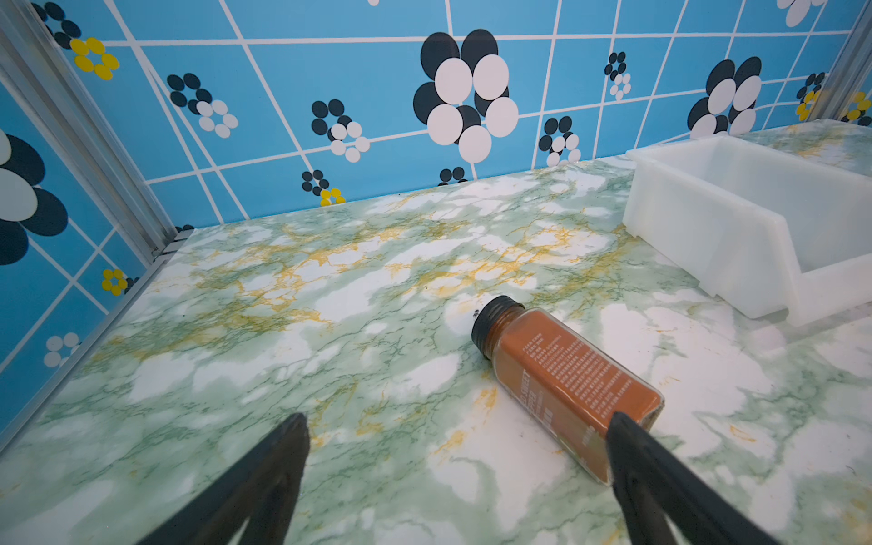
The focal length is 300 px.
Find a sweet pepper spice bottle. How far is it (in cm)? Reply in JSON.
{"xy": [570, 384], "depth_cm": 16.1}
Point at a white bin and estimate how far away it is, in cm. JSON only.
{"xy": [758, 218], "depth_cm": 21.0}
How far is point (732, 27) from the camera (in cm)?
50.6
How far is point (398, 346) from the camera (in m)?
0.24
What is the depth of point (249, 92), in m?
0.38
